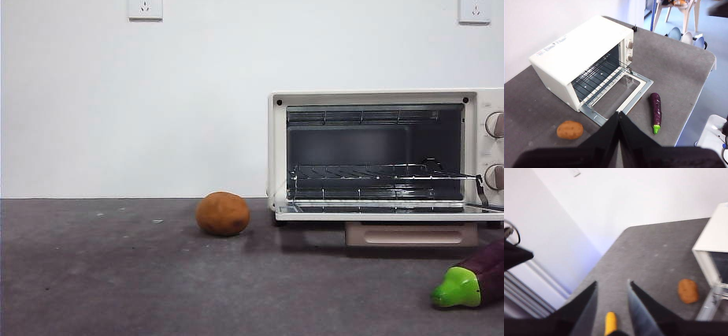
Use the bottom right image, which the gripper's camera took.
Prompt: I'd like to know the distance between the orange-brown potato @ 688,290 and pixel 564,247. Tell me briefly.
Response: approx 49.0 inches

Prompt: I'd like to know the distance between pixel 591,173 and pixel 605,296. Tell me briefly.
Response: approx 28.6 inches

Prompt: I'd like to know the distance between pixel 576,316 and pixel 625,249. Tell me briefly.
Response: approx 37.9 inches

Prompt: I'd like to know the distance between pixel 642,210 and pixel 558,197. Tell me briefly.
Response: approx 31.1 inches

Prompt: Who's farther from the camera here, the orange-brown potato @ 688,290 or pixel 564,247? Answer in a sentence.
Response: Pixel 564,247 is farther.

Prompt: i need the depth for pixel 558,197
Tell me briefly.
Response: Approximately 57.9 inches.

